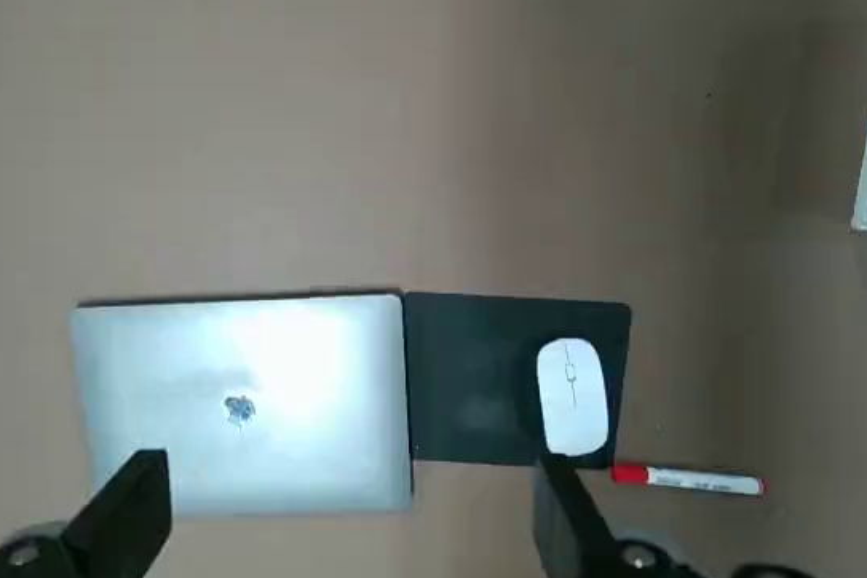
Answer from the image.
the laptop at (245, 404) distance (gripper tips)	17.4 in.
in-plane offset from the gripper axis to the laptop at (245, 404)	Left by 5.2 in / down by 5.4 in.
